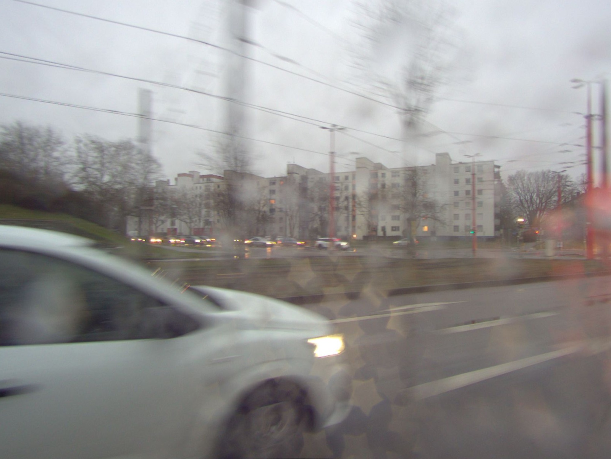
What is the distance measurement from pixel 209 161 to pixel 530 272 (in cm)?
1662

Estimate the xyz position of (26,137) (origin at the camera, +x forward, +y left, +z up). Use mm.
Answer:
(62953, 47053, 14858)

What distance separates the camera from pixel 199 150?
20.6 metres

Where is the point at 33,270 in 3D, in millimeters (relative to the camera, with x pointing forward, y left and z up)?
(2556, 1868, -269)

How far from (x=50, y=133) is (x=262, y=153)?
57898 mm

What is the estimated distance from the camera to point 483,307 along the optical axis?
7909 millimetres

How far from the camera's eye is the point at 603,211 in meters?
17.8

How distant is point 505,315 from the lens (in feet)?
22.9

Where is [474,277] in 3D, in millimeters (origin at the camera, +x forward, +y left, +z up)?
(11564, -5155, -1402)

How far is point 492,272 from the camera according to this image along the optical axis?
12.8 metres

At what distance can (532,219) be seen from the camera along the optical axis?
201ft

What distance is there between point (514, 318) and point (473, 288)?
3.81m

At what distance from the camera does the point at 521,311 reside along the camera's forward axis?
722 cm

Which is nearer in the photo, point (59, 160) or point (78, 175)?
point (59, 160)

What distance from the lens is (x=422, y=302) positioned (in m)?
8.06

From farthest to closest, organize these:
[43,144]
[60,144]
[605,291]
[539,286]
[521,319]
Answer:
1. [60,144]
2. [43,144]
3. [539,286]
4. [605,291]
5. [521,319]

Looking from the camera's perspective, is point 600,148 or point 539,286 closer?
point 539,286

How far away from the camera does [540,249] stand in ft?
86.3

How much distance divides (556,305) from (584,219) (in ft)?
80.2

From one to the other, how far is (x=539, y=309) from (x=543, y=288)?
11.5ft

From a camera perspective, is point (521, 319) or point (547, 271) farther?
point (547, 271)

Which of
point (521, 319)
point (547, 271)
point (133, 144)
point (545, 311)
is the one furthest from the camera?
point (133, 144)

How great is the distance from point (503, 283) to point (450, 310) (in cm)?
499
